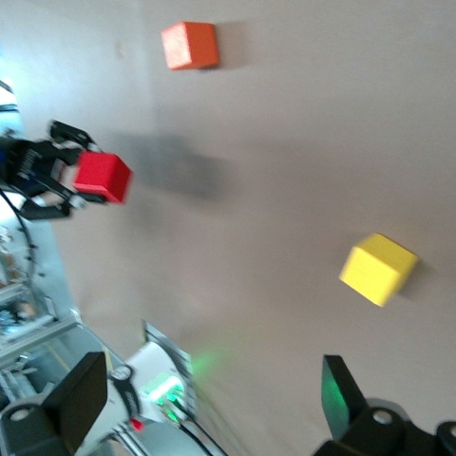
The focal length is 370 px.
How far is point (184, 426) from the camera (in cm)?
97.8
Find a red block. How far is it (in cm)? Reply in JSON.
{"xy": [104, 175], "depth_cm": 46.5}
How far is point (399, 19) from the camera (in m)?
0.33
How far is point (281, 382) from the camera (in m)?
0.63
